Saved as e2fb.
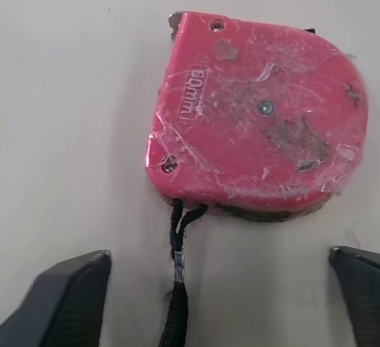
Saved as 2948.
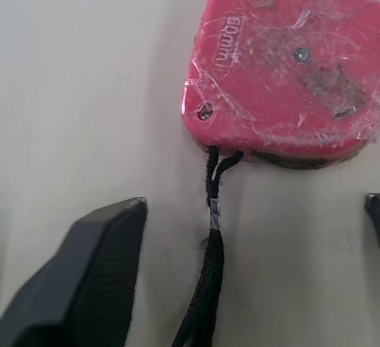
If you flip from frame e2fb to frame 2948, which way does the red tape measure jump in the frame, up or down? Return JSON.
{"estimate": "up"}
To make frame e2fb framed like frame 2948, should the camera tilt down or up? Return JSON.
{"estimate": "down"}
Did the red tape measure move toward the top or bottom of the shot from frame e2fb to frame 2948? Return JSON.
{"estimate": "top"}
